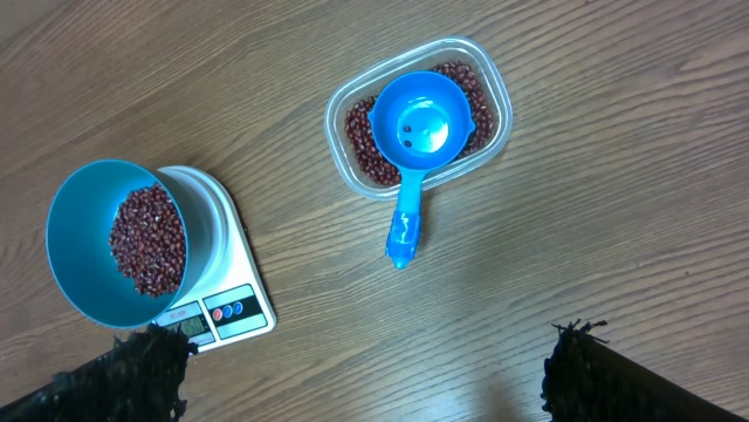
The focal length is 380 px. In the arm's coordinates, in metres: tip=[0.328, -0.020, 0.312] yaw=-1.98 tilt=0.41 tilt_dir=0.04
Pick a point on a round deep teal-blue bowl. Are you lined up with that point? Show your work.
Round deep teal-blue bowl: at (100, 292)
Where the gripper would land: (426, 223)
Error right in the image ≈ -0.345 m
Error up in the image ≈ -0.078 m
Image right, in the arm's axes = (cos(yaw), sin(yaw)) = (cos(-1.98), sin(-1.98)) = (-0.398, -0.917)
Image up, in the arm's axes = (-sin(yaw), cos(yaw)) = (0.917, -0.398)
Move = error right × image right + error up × image up = -0.345 × (-0.398, -0.917) + (-0.078) × (0.917, -0.398) = (0.066, 0.347) m
Goal = tip + move = (0.328, -0.020) + (0.066, 0.347) = (0.394, 0.327) m
Distance to move = √(0.066² + 0.347²) = 0.353 m
Lined up (within 0.02 m)? 0.353 ≥ 0.02, so no
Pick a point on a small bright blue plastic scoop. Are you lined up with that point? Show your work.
Small bright blue plastic scoop: at (419, 115)
Where the gripper would land: (426, 223)
Error right in the image ≈ -0.007 m
Error up in the image ≈ 0.109 m
Image right, in the arm's axes = (cos(yaw), sin(yaw)) = (cos(-1.98), sin(-1.98)) = (-0.398, -0.917)
Image up, in the arm's axes = (-sin(yaw), cos(yaw)) = (0.917, -0.398)
Move = error right × image right + error up × image up = -0.007 × (-0.398, -0.917) + 0.109 × (0.917, -0.398) = (0.103, -0.037) m
Goal = tip + move = (0.328, -0.020) + (0.103, -0.037) = (0.431, -0.057) m
Distance to move = √(0.103² + (-0.037)²) = 0.109 m
Lined up (within 0.02 m)? 0.109 ≥ 0.02, so no
